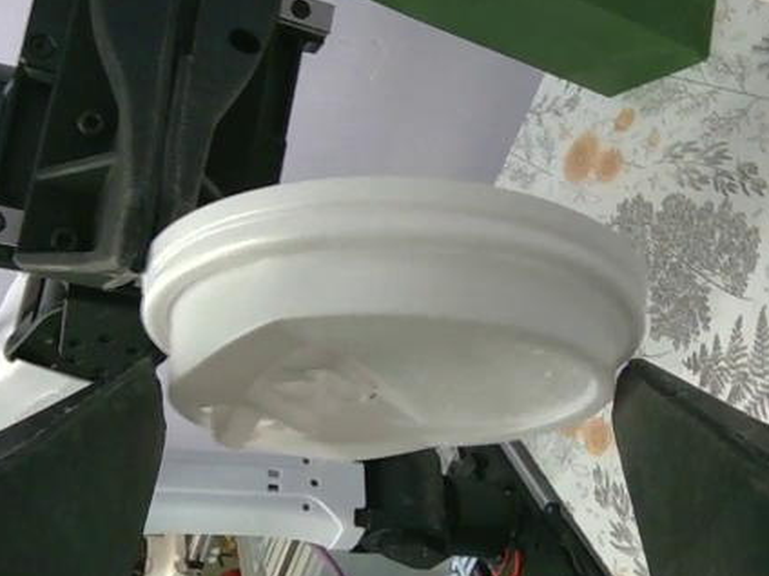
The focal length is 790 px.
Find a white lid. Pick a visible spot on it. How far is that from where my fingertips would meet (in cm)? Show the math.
Where the fingertips would meet: at (387, 373), depth ≈ 14.9 cm
White lid: at (396, 296), depth ≈ 10.7 cm
Forward = object depth - fingertip depth = 10.7 - 14.9 = -4.2 cm
Right of the fingertips ≈ 0.1 cm
Down from the fingertips ≈ -1.6 cm
Total distance = sqrt(forward^2 + right^2 + down^2) = sqrt((-4.2)^2 + 0.1^2 + (-1.6)^2) = 4.5 cm
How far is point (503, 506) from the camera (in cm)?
63.0
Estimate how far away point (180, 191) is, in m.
0.143
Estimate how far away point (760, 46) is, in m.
0.529
